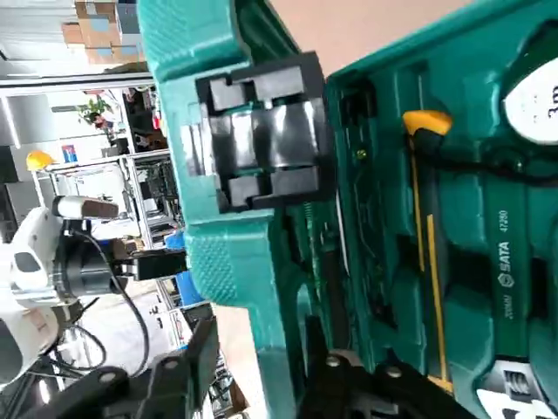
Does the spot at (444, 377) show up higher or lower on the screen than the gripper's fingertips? In the picture, the spot at (444, 377) appears lower than the gripper's fingertips.
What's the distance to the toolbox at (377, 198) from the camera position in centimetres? I'd say 31.9 centimeters.
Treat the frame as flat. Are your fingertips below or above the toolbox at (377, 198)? The fingertips appear below the toolbox at (377, 198) in the frame.
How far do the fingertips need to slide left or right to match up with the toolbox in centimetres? For the toolbox: 9.9 centimeters to the right.
